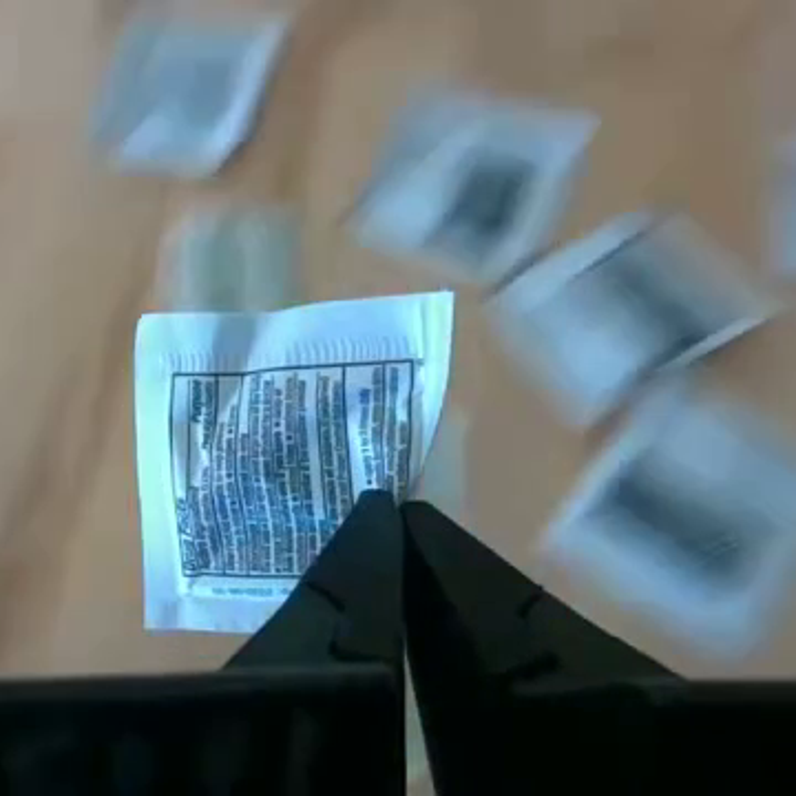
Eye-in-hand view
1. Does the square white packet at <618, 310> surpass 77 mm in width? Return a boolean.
False
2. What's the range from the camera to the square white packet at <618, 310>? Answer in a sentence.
It's roughly 199 mm from the lens.
